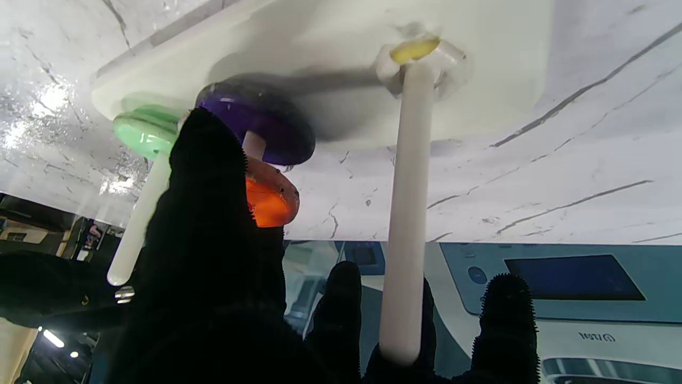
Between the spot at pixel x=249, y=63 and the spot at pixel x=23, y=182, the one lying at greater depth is the spot at pixel x=23, y=182.
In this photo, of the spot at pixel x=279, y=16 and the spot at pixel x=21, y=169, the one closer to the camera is the spot at pixel x=279, y=16.
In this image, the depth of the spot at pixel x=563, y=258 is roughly 411 millimeters.
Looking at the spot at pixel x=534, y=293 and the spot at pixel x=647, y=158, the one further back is the spot at pixel x=534, y=293.
